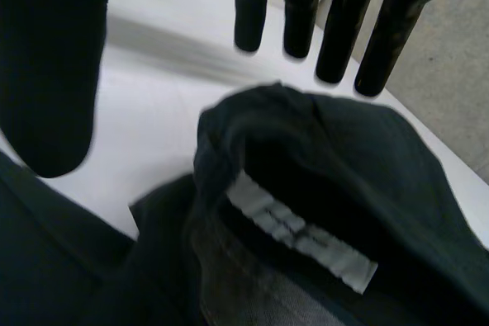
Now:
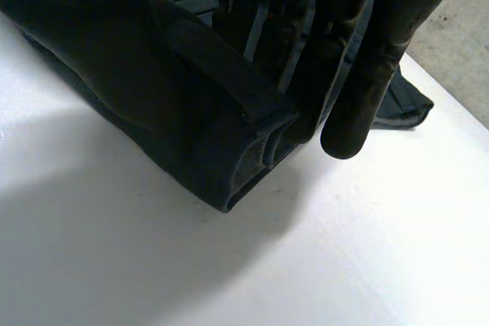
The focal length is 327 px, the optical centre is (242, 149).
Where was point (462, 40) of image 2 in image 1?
out of view
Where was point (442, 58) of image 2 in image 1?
out of view
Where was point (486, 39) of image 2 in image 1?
out of view
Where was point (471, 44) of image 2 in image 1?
out of view
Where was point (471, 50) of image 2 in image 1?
out of view
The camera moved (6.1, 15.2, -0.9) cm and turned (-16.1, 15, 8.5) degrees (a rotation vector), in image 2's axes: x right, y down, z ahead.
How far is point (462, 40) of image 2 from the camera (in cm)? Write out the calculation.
Same point in image 1: out of view, so can't triangulate
Depth by eye ≈ 54.3 cm
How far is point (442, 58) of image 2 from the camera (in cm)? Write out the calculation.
Same point in image 1: out of view, so can't triangulate
Depth by eye ≈ 56.7 cm
